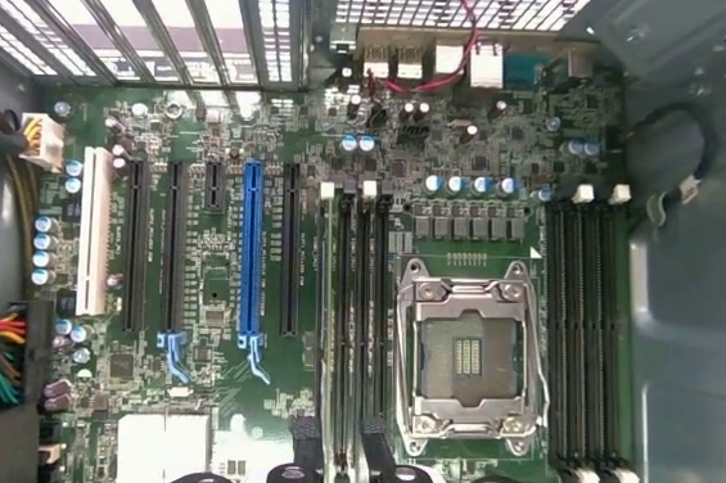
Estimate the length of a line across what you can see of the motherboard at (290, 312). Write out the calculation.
Real size ≈ 30.7 cm
Endpoints: (57, 322), (627, 300)
Apparent size = sqrt((627 - 57)^2 + (322 - 300)^2) = 570 px
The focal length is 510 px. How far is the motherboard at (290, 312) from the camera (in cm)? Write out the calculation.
Depth = focal length * real size / apparent size = 510 * 30.7 / 570 = 27.5 cm
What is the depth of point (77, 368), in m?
0.27
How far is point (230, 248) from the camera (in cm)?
27.4
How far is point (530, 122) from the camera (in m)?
0.28
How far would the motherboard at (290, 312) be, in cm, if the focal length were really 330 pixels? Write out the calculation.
Depth = focal length * real size / apparent size = 330 * 30.7 / 570 = 17.8 cm
